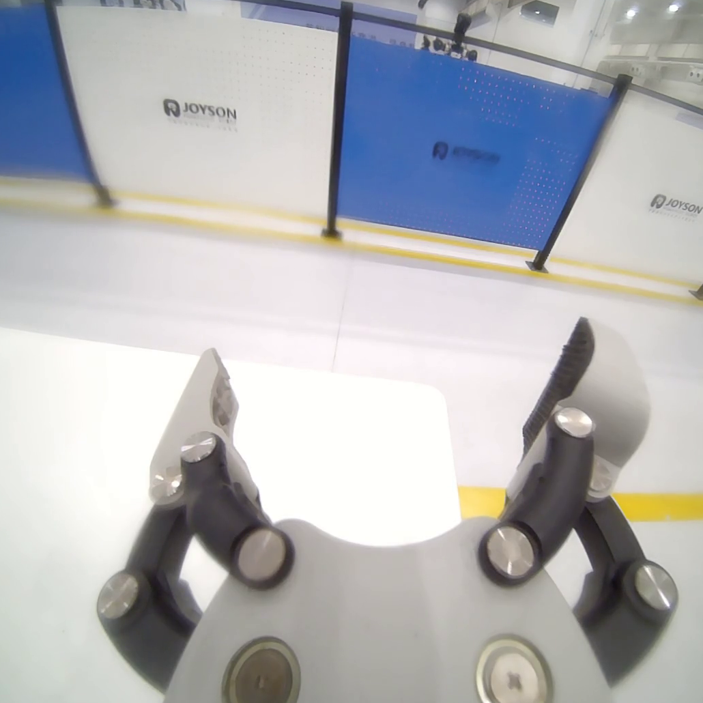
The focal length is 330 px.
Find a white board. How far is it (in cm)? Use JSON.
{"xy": [134, 61], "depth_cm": 152.7}
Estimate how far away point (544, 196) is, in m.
1.984
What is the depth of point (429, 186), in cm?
195.1
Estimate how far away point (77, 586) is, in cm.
25.3
